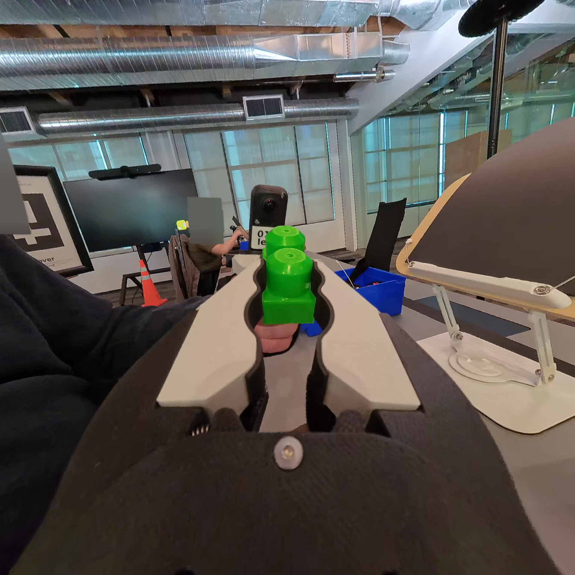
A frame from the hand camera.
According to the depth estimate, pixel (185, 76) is 2.86 m from the camera.
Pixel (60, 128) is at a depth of 3.66 m.
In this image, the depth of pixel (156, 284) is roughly 4.81 m.
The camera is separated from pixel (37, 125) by 3.56 m.
